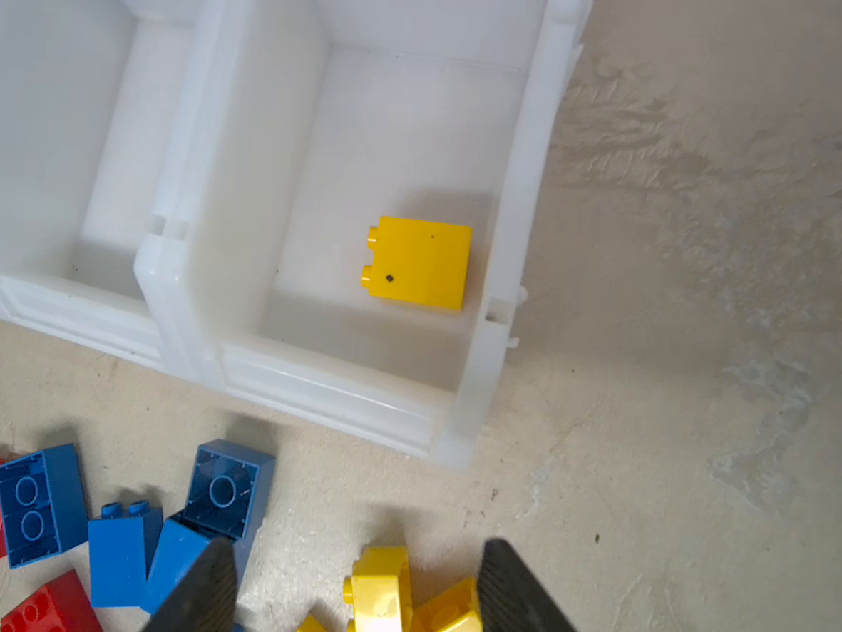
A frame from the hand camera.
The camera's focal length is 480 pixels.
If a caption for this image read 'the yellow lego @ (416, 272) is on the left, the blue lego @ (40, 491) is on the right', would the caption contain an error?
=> yes
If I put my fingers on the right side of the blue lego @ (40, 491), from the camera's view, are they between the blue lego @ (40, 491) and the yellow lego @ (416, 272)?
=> yes
